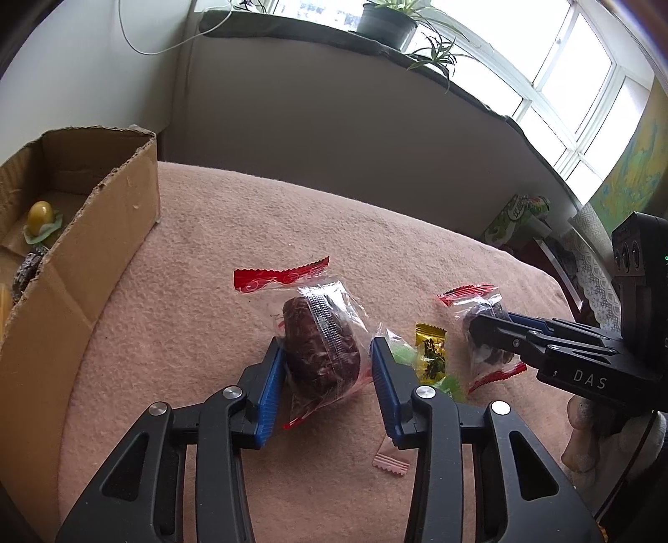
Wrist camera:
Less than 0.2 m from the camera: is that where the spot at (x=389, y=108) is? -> No.
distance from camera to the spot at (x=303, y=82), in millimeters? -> In camera coordinates, the spot at (x=303, y=82) has a depth of 460 mm.
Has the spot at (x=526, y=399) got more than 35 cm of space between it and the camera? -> No.
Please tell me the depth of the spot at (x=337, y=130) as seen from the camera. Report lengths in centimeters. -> The z-distance from the camera to the spot at (x=337, y=130) is 56.0 cm.
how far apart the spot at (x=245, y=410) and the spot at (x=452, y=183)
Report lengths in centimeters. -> The real-world distance between the spot at (x=245, y=410) and the spot at (x=452, y=183) is approximately 81.5 cm.
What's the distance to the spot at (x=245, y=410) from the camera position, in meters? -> From the lens, the spot at (x=245, y=410) is about 0.071 m away.
